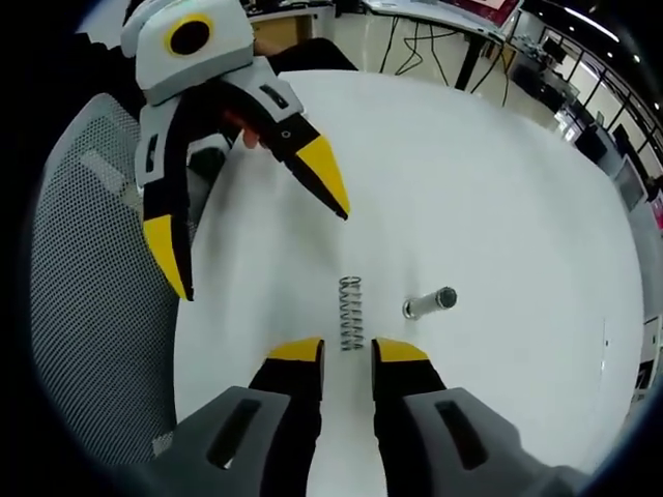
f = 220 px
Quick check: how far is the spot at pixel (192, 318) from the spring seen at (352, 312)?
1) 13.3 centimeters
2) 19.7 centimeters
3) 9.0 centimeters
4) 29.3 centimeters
1)
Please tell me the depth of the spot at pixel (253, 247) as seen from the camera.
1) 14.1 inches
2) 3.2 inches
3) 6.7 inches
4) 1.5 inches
3)
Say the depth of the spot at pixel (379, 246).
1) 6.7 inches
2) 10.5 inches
1)
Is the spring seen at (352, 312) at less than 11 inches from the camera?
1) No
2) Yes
2)
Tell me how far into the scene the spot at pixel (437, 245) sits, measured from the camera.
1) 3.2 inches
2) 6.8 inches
2)
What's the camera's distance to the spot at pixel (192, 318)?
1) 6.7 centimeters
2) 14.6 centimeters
2)
